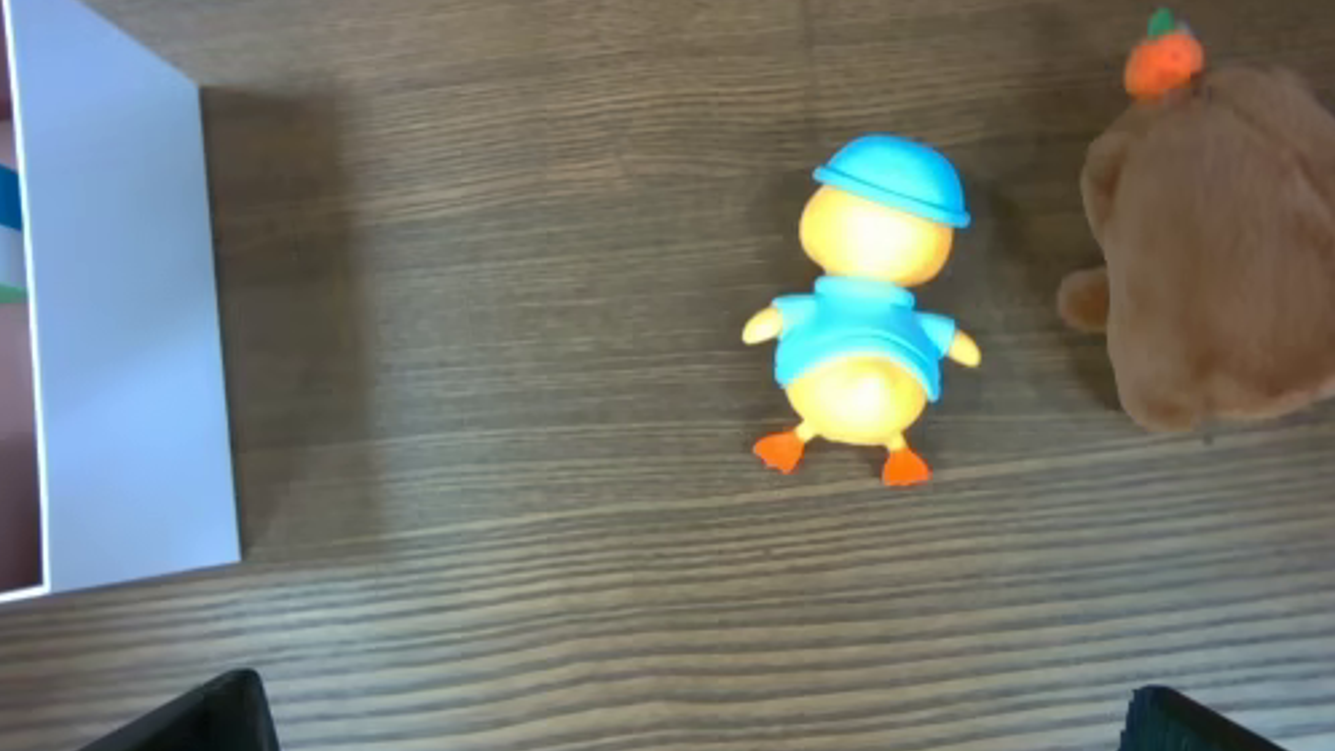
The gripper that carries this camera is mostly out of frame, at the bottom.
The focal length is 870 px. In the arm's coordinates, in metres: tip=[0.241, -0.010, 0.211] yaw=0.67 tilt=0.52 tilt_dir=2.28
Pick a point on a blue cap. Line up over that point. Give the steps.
Blue cap: at (883, 167)
Spot straight below the gripper: (725, 550)
Error right in the picture: about 0.050 m
Error up in the picture: about 0.126 m
Picture right, in the arm's axes = (cos(yaw), sin(yaw)) = (cos(0.67), sin(0.67)) = (0.784, 0.621)
Picture up, in the arm's axes = (-sin(yaw), cos(yaw)) = (-0.621, 0.784)
Move = error right * picture right + error up * picture up = 0.050 * (0.784, 0.621) + 0.126 * (-0.621, 0.784) = (-0.039, 0.130) m
New position = tip + move = (0.241, -0.010) + (-0.039, 0.130) = (0.202, 0.120) m
Length of the move = sqrt((-0.039)^2 + 0.130^2) = 0.136 m
Lined up already (within 0.02 m)? 0.136 >= 0.02, so no
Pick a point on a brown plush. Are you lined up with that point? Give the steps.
Brown plush: at (1263, 296)
Spot straight below the gripper: (725, 550)
Error right in the picture: about 0.151 m
Error up in the picture: about 0.078 m
Picture right, in the arm's axes = (cos(yaw), sin(yaw)) = (cos(0.67), sin(0.67)) = (0.784, 0.621)
Picture up, in the arm's axes = (-sin(yaw), cos(yaw)) = (-0.621, 0.784)
Move = error right * picture right + error up * picture up = 0.151 * (0.784, 0.621) + 0.078 * (-0.621, 0.784) = (0.070, 0.155) m
New position = tip + move = (0.241, -0.010) + (0.070, 0.155) = (0.311, 0.145) m
Length of the move = sqrt(0.070^2 + 0.155^2) = 0.170 m
Lined up (within 0.02 m)? 0.170 >= 0.02, so no
